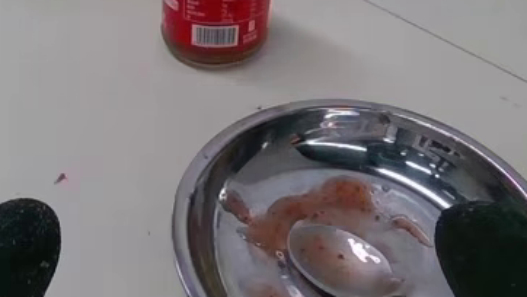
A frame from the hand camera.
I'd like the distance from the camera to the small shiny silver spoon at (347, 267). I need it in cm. 21.5 cm.
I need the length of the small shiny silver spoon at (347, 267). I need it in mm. 45 mm.
